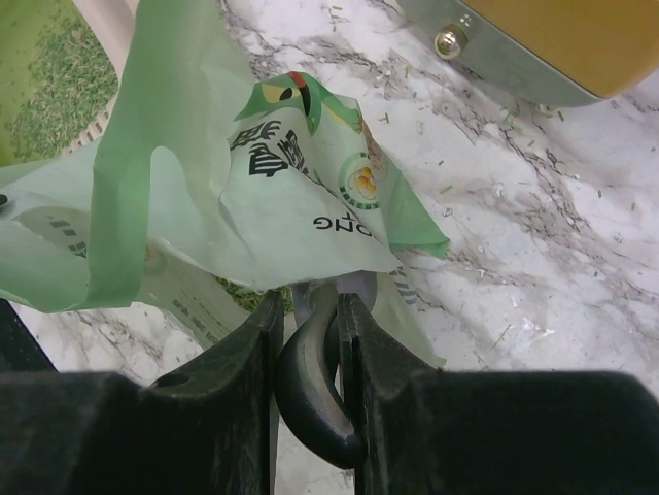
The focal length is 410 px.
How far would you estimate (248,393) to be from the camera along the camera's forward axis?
7.9 centimetres

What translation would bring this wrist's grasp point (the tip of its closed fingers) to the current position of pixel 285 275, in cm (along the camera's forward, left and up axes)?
(0.4, 1.0, 0.8)

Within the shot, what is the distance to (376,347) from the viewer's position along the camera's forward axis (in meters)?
0.092

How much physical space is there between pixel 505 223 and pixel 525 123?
0.085 metres

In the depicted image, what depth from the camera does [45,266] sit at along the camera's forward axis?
11.8 centimetres

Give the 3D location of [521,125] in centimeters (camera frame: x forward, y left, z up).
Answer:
(33.7, -15.9, 10.4)

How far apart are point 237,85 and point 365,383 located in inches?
6.45

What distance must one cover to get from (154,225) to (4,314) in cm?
47.1

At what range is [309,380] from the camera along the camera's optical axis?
0.105 m

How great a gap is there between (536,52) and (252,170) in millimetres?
193

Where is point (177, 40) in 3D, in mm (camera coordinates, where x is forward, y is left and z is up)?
(165, 63, 85)

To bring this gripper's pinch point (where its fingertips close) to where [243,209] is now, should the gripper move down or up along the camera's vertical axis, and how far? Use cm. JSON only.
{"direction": "up", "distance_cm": 3.4}

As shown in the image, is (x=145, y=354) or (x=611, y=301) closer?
(x=611, y=301)

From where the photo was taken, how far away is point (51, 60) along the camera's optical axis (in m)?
0.470

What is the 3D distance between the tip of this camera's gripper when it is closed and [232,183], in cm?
6.3

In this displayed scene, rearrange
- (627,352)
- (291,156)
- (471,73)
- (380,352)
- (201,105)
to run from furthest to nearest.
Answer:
1. (471,73)
2. (627,352)
3. (291,156)
4. (201,105)
5. (380,352)

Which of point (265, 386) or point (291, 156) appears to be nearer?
point (265, 386)

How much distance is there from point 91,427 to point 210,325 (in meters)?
0.214

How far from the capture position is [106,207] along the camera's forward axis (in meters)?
0.125

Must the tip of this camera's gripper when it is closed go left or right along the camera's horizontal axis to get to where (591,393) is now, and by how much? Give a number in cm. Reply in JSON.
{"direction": "right", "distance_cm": 2.8}

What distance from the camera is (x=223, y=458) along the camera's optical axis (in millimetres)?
63

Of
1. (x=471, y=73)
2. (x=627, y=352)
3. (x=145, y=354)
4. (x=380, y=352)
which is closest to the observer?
(x=380, y=352)

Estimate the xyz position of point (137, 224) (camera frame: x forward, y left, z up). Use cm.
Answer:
(13.5, 6.5, 0.8)

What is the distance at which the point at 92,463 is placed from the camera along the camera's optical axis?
0.033 metres

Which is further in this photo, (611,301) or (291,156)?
(611,301)

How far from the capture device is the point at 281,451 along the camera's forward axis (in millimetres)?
380

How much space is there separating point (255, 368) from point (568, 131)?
34.2 centimetres
